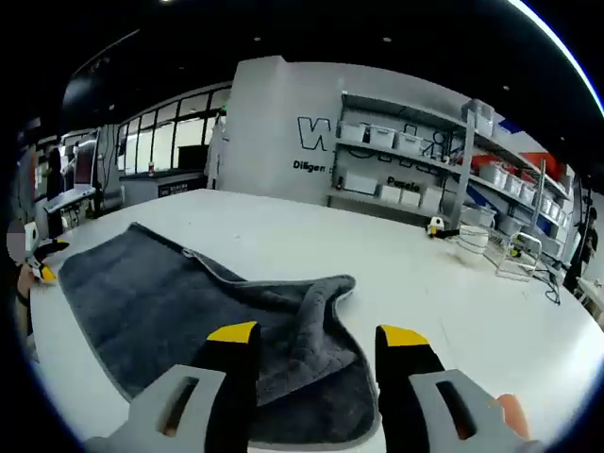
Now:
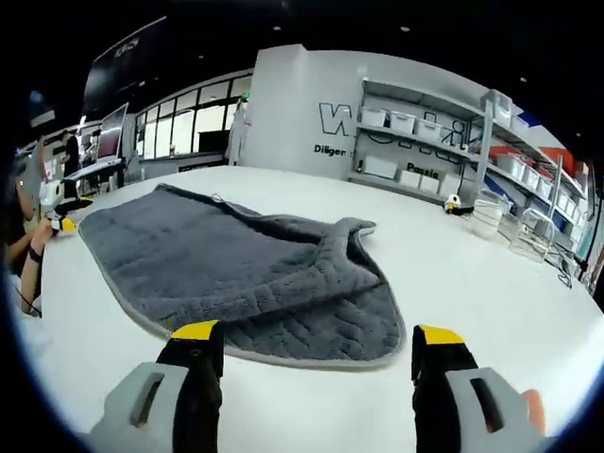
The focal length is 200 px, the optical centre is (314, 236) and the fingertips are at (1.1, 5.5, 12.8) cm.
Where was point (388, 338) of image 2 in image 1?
[364, 421]
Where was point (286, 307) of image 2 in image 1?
[270, 401]
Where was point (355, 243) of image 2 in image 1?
[332, 315]
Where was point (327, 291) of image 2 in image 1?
[307, 381]
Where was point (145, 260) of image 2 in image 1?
[126, 335]
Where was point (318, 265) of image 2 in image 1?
[296, 354]
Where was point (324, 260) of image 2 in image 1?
[302, 347]
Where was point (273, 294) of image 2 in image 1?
[257, 392]
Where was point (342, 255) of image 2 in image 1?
[319, 333]
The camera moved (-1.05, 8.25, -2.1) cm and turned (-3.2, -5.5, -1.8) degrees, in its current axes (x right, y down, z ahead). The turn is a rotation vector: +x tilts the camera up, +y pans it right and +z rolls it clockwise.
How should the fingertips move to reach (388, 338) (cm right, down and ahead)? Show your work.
Match in image 1: (364, 421)
Lens distortion: too large to triangulate
Estimated depth ≈ 15.4 cm
Right of the camera ≈ 6.7 cm
Down from the camera ≈ 9.2 cm
From the fingertips = (right, down, depth) − fingertips = (6.7, 9.2, 15.4) − (1.1, 5.5, 12.8) = (5.6, 3.7, 2.6) cm
Is that point where the fingertips would close? no
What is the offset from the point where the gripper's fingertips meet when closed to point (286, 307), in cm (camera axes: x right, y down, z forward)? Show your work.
Match in image 1: (270, 401)
Lens distortion: too large to triangulate
Estimated depth ≈ 17.8 cm
Right of the camera ≈ -2.6 cm
Down from the camera ≈ 6.7 cm
From the fingertips = (right, down, depth) − fingertips = (-2.6, 6.7, 17.8) − (1.1, 5.5, 12.8) = (-3.7, 1.2, 5.0) cm
Is that point where the fingertips would close? no
